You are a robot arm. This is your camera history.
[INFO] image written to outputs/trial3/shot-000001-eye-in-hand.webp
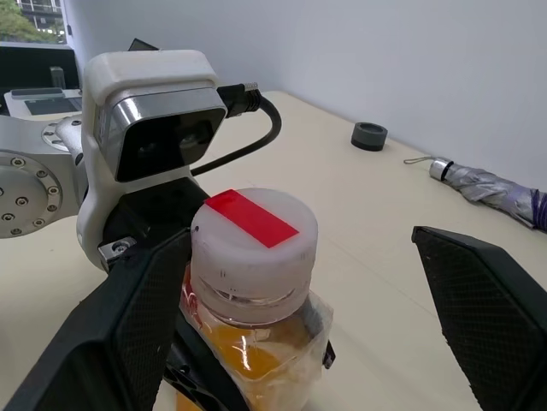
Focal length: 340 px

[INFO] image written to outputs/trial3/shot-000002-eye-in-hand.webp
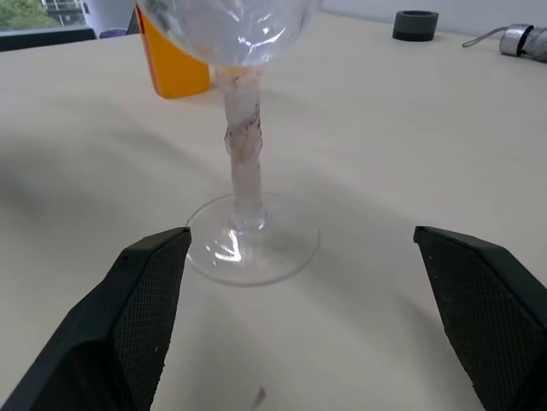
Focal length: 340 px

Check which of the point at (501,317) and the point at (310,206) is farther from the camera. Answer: point at (310,206)
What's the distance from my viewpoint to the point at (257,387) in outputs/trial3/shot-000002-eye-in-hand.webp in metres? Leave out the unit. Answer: 0.110
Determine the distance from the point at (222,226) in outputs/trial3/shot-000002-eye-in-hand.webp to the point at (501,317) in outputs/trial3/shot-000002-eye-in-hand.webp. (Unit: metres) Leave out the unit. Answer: 0.135
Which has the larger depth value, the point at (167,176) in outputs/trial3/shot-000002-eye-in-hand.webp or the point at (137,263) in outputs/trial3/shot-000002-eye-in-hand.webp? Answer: point at (167,176) in outputs/trial3/shot-000002-eye-in-hand.webp
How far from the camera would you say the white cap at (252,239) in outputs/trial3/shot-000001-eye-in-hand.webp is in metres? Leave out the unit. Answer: 0.103
